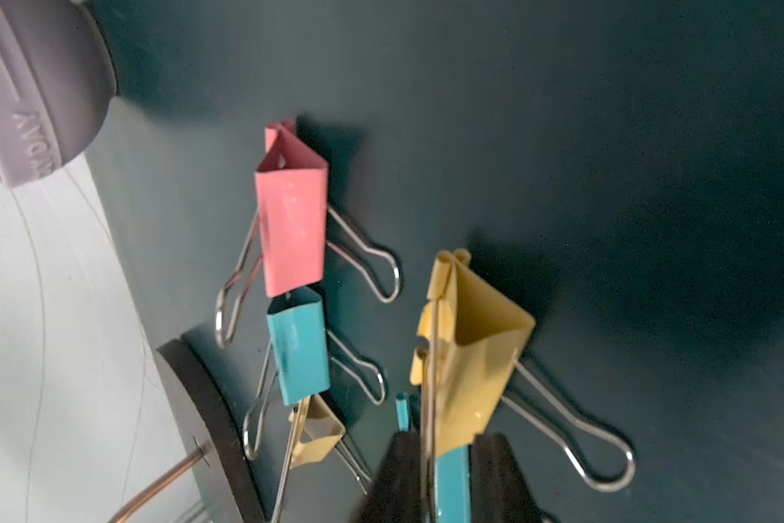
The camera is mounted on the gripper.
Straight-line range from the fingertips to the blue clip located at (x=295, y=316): 9.8 centimeters.
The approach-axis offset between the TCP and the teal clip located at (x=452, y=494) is 1.9 centimeters.
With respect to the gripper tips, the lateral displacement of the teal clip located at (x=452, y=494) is 0.5 centimeters to the right.
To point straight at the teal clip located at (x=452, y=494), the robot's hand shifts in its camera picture down.
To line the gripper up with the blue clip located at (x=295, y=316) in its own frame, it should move 5.4 centimeters to the left and 2.8 centimeters down.
